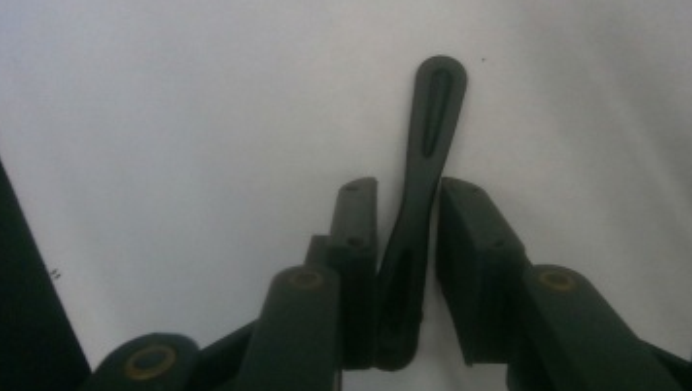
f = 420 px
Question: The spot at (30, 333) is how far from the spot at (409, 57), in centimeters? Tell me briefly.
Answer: The spot at (30, 333) lies at a distance from the spot at (409, 57) of about 13.9 cm.

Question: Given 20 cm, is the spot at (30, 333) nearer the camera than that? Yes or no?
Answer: Yes

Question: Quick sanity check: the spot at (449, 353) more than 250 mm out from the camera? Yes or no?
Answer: No

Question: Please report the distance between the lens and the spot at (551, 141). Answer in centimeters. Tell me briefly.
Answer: Looking through the camera, the spot at (551, 141) is about 11.2 cm away.

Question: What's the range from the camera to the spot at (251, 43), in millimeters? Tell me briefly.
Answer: The spot at (251, 43) is at a depth of 124 mm.

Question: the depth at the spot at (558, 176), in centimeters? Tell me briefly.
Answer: Along the camera's viewing axis, the spot at (558, 176) is 11.2 cm out.

